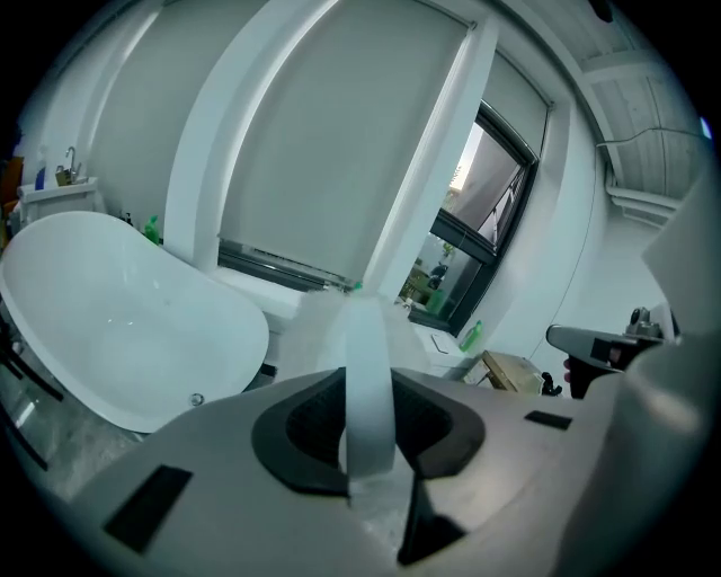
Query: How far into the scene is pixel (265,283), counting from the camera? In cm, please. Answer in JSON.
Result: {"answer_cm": 83.6}
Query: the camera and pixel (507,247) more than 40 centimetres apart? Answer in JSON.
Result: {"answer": true}
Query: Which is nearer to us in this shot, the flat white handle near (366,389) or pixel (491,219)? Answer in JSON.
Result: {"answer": "flat white handle near (366,389)"}
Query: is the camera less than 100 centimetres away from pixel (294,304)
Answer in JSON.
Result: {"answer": true}
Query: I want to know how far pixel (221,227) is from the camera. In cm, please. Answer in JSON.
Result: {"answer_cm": 65.3}
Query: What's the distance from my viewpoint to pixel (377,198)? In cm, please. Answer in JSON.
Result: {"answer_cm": 71.0}
